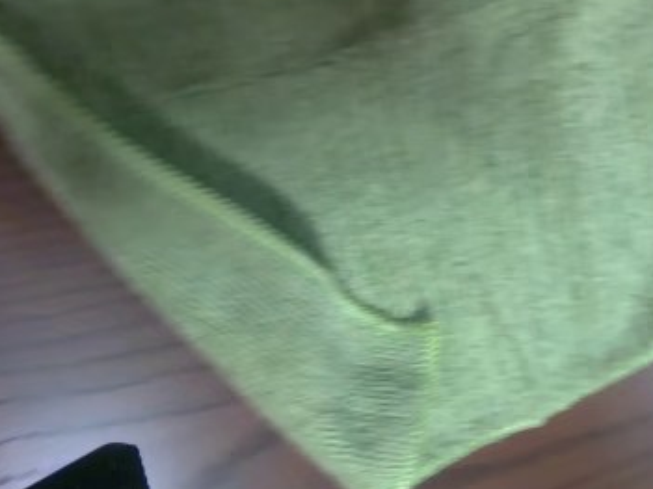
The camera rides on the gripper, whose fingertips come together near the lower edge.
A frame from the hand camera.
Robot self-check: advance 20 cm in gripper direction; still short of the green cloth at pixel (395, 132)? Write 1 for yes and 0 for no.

0

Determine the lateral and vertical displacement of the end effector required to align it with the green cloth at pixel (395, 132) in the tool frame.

left by 0.6 cm / up by 2.1 cm

